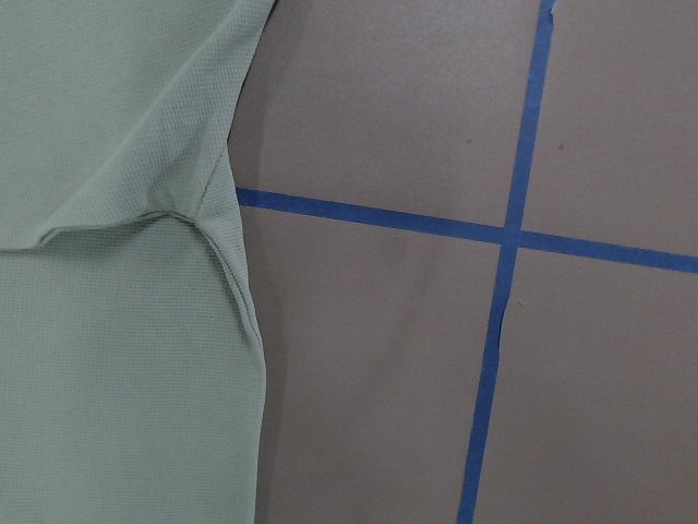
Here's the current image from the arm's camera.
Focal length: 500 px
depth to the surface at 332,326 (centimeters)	30
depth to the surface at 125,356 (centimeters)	29
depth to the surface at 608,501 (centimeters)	30
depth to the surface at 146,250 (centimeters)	29
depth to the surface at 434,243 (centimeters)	30
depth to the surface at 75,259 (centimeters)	29
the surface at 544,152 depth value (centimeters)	30
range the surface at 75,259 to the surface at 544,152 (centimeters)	28
